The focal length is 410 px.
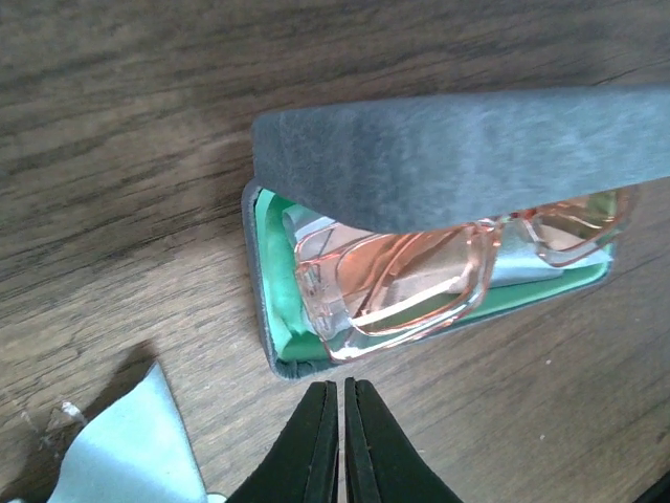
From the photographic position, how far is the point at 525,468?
0.231 metres

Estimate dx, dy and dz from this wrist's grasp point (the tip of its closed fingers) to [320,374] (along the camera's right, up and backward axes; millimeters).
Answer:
(-8, -11, -62)

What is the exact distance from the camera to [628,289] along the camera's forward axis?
23.0 cm

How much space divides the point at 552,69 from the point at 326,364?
0.150 metres

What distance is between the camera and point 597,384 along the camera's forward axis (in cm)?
24.0

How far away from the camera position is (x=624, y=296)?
0.230 meters

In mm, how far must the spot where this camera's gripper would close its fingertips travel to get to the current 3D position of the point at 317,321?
34

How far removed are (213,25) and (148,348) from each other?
9.8cm

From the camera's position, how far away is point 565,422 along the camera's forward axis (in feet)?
0.776

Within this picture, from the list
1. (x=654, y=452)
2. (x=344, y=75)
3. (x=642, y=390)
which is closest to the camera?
(x=344, y=75)

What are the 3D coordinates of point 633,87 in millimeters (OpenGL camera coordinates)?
(51, 29, -70)

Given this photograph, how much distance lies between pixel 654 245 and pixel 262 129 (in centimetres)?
24.2

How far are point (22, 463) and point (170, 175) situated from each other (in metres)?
0.097

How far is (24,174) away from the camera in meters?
0.105

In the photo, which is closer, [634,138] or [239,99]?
[634,138]

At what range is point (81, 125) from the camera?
0.352 feet

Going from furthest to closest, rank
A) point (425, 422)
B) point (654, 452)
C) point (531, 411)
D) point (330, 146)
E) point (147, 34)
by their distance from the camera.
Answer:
point (654, 452), point (531, 411), point (425, 422), point (147, 34), point (330, 146)

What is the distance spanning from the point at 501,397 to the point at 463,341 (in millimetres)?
47

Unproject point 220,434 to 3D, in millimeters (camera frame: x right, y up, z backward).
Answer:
(-43, -64, -147)

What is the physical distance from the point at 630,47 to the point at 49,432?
10.67 inches

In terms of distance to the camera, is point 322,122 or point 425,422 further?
point 425,422

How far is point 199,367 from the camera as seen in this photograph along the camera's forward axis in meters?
0.137

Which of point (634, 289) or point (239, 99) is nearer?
point (239, 99)

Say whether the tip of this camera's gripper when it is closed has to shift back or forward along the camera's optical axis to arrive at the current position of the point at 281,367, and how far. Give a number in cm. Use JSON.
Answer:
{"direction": "forward", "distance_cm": 4.0}

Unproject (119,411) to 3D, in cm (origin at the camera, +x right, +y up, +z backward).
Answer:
(-6.6, -4.7, -12.3)

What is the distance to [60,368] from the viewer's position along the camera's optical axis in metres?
0.120

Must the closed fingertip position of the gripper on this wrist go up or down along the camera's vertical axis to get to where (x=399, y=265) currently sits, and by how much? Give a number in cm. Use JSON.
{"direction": "up", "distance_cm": 3.1}
